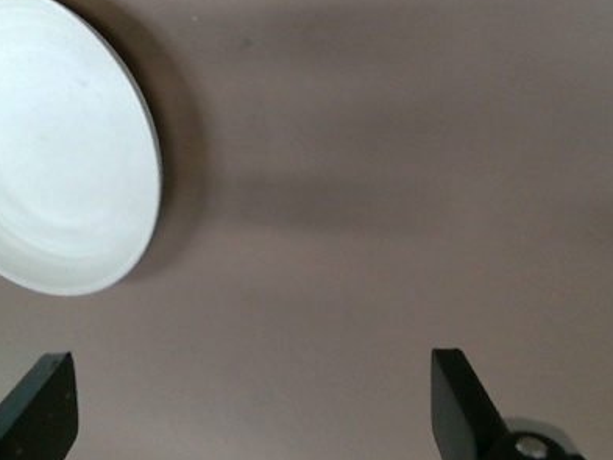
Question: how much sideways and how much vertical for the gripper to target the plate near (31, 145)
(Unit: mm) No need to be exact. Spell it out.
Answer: left one hundred fifty-four millimetres; up thirty-one millimetres

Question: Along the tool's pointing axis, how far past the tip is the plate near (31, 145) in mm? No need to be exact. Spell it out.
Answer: two hundred twenty-seven millimetres

